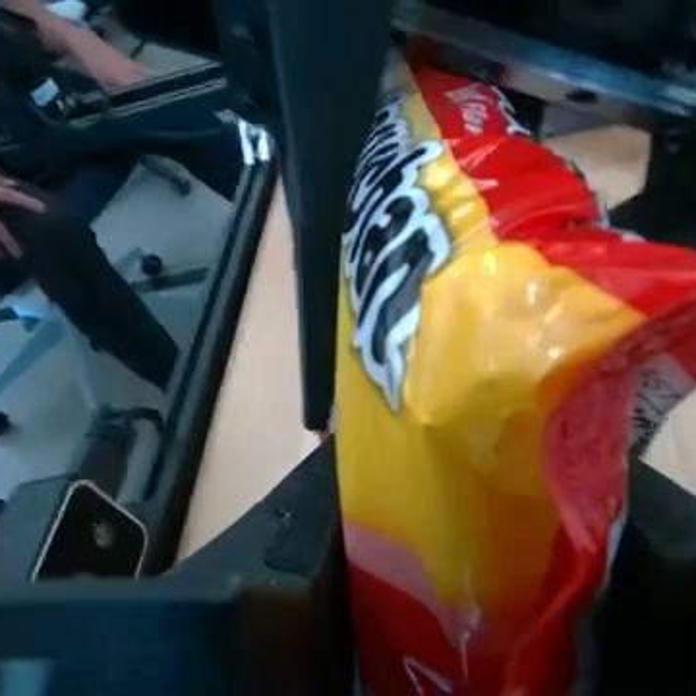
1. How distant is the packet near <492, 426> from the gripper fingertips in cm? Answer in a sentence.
It measures 5.5 centimeters.
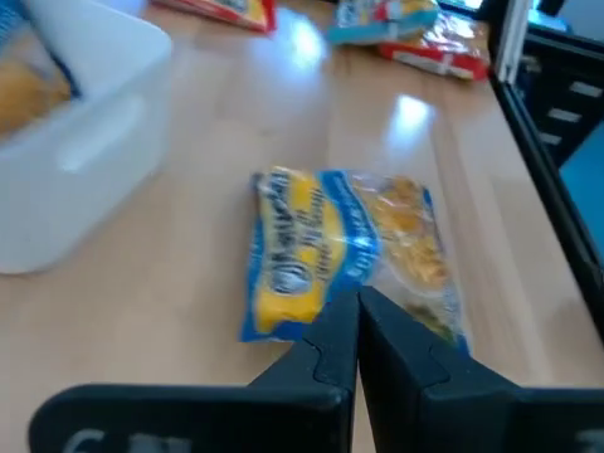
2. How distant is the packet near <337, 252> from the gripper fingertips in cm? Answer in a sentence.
It measures 10.5 centimeters.
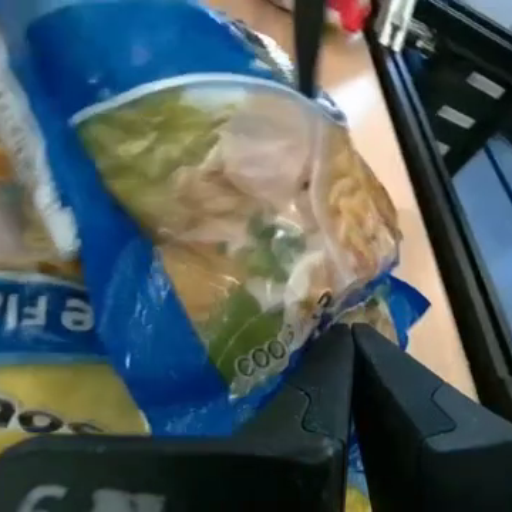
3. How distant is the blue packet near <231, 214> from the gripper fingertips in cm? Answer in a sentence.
It measures 4.0 centimeters.
